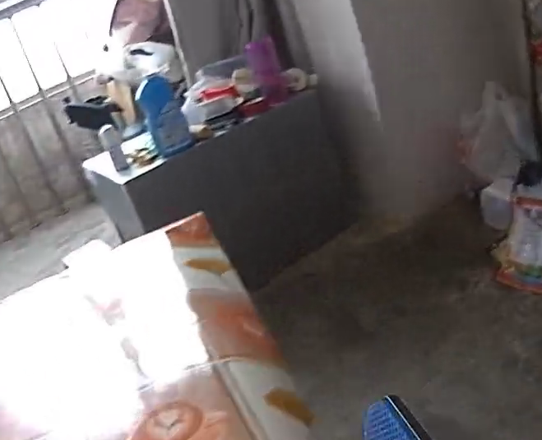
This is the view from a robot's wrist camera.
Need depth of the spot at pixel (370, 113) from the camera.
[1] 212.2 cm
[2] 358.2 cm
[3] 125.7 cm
[3]
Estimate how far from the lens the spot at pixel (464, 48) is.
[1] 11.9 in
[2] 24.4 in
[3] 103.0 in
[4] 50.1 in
[4]
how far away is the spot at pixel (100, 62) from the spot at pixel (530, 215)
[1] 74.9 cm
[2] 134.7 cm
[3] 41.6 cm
[2]
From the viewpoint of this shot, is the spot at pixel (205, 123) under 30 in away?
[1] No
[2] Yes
[1]
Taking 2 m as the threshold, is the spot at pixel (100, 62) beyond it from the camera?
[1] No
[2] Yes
[1]
